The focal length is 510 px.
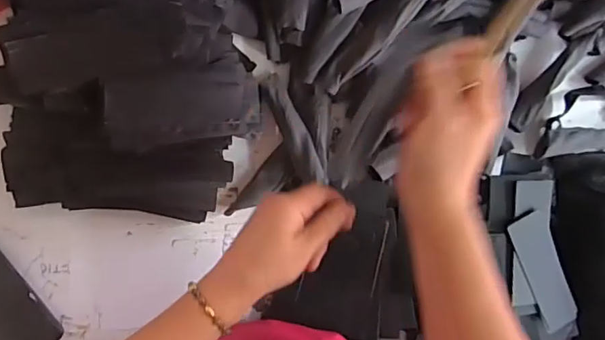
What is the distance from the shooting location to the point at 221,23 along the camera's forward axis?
58.5cm

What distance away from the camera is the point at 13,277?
593 millimetres

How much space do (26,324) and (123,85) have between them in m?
0.32

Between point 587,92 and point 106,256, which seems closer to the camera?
point 106,256

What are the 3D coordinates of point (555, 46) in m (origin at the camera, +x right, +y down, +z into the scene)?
(0.325, -0.161, 0.704)

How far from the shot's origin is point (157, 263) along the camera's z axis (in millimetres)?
636

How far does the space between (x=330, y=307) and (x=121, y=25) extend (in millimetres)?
407

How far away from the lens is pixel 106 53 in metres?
0.51

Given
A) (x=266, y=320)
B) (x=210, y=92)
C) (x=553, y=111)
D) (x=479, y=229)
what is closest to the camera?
(x=479, y=229)

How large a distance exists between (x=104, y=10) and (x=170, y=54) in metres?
0.08

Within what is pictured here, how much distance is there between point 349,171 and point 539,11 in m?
0.39

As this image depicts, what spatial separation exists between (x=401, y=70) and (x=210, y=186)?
0.30 m

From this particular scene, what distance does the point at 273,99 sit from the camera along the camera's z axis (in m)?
0.61

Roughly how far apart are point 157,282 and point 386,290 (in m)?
0.29

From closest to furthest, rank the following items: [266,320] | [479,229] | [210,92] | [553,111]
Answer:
1. [479,229]
2. [210,92]
3. [266,320]
4. [553,111]

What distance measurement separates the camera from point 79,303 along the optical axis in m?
0.62

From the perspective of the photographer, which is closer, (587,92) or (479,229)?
(479,229)

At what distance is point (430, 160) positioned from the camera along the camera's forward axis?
0.40 meters

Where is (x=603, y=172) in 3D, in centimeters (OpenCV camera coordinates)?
(39.1, 0.3, 71.4)

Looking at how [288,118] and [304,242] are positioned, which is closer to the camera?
[304,242]

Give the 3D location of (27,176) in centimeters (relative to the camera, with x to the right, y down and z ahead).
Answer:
(-32.6, 0.8, 57.6)

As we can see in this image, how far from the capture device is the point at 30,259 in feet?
1.98

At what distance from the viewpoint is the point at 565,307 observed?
676 mm
